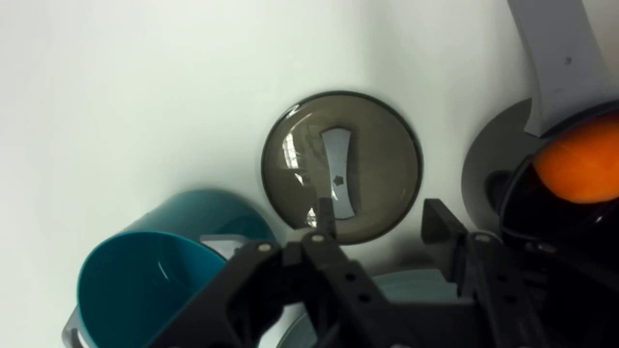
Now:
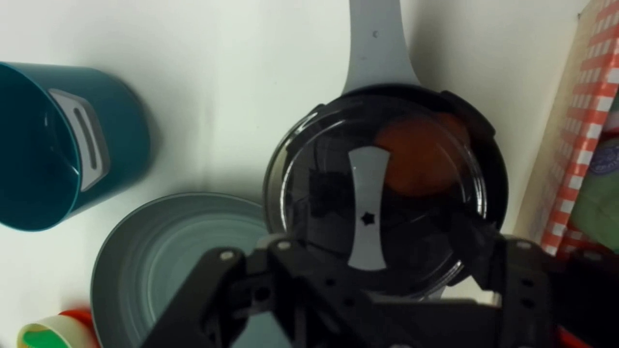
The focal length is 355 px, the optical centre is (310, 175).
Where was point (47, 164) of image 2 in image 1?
[171, 300]
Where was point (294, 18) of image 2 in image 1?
[397, 64]
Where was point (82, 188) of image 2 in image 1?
hidden
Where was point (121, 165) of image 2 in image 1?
hidden
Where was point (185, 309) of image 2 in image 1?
on the gripper
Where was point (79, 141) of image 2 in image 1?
hidden
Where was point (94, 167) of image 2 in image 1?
hidden
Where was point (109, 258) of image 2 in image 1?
out of view
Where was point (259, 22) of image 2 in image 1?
[359, 82]
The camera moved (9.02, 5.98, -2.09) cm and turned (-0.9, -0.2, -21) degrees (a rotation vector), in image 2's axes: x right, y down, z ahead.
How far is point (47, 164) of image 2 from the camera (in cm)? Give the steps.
In image 1: (171, 300)
Lens distortion: small
Without the rotation = (171, 300) rotated by (0.9, 0.2, 21) degrees = (139, 236)
Shift in x = 139 − 47 = 92 px
Pixels from centre = 139 − 310 = -171 px
Depth = (focal length × move right − pixels from centre × move ahead) / shift = (355 × 9.02 − (-171) × (-2.09)) / 92 = (3202.1 − 357.39) / 92 = 2844.71 / 92 = 30.9 cm
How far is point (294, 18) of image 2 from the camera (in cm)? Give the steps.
In image 1: (397, 64)
Lens distortion: small
Without the rotation = (397, 64) rotated by (0.9, 0.2, 21) degrees = (434, 97)
Shift in x = 434 − 294 = 140 px
Pixels from centre = 434 − 310 = 124 px
Depth = (focal length × move right − pixels from centre × move ahead) / shift = (355 × 9.02 − 124 × (-2.09)) / 140 = (3202.1 − (-259.16)) / 140 = 3461.26 / 140 = 24.7 cm
